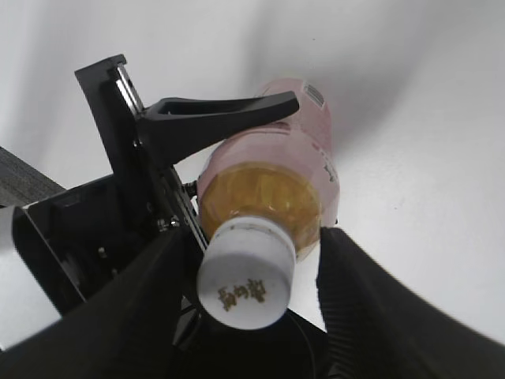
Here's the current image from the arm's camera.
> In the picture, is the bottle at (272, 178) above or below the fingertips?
above
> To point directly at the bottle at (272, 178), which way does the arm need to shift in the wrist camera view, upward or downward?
up
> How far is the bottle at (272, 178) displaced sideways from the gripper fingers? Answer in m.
right 0.008 m
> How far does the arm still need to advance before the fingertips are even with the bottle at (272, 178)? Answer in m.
0.024 m
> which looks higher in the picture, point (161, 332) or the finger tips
the finger tips
